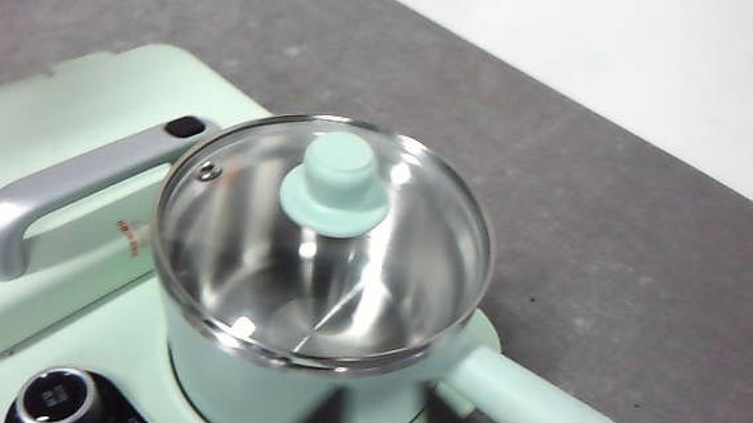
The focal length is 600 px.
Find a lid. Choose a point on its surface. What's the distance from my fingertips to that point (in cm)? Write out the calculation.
Where the fingertips would meet: at (386, 404), depth ≈ 12.3 cm
Lid: at (320, 243), depth ≈ 25.9 cm
Ahead = object depth - fingertip depth = 25.9 - 12.3 = 13.6 cm
Right of the fingertips ≈ -2.8 cm
Down from the fingertips ≈ -3.7 cm
Straight-line distance = √(ahead² + right² + down²) = √(13.6² + (-2.8)² + (-3.7)²) = 14.4 cm
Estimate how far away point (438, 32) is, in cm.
73.2
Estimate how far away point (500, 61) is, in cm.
70.9
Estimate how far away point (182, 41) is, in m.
0.62
